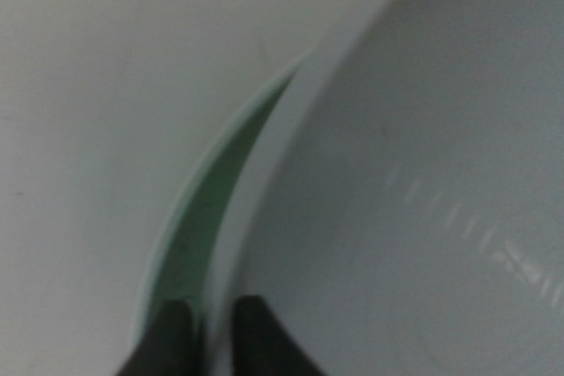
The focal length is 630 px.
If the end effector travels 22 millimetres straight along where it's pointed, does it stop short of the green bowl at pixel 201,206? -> Yes
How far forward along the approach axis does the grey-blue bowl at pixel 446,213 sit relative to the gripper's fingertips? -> Roughly 49 millimetres
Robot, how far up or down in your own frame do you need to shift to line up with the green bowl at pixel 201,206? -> 7 millimetres up
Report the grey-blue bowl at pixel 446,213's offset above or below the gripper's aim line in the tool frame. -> 7 millimetres up
